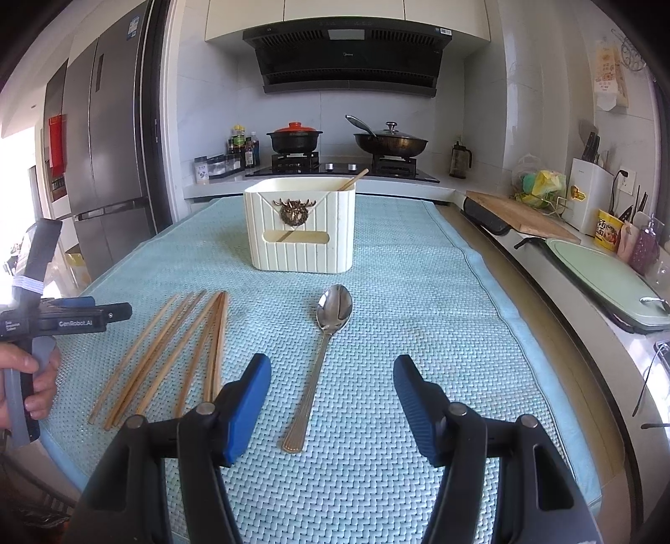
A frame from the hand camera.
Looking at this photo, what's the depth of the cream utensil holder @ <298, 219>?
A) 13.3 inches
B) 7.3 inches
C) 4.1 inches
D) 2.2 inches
A) 13.3 inches
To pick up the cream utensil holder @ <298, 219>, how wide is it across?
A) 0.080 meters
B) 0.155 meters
B) 0.155 meters
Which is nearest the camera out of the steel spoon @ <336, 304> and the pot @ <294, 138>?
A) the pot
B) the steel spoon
B) the steel spoon
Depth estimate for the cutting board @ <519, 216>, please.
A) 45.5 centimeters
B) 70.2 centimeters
A) 45.5 centimeters
